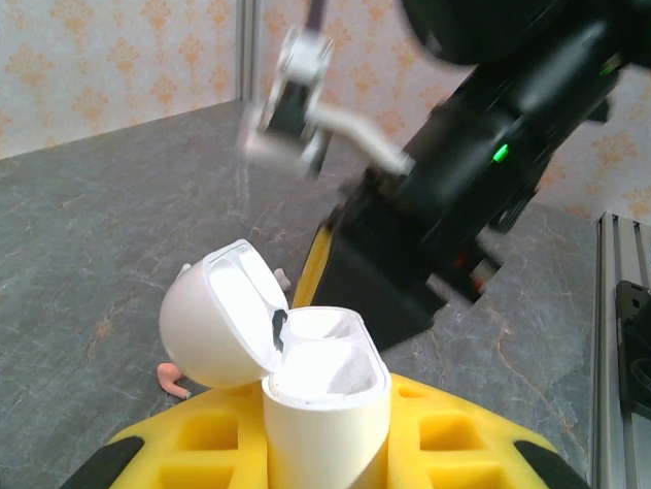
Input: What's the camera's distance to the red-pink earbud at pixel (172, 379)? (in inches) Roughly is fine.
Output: That's 11 inches.
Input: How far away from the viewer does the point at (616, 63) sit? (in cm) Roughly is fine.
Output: That's 18 centimetres.
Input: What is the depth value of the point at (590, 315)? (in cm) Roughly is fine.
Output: Looks like 43 centimetres.
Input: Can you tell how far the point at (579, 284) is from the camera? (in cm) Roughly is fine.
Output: Maybe 47 centimetres.
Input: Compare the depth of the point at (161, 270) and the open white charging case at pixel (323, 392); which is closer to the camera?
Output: The open white charging case at pixel (323, 392).
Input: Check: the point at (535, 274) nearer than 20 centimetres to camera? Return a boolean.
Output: false
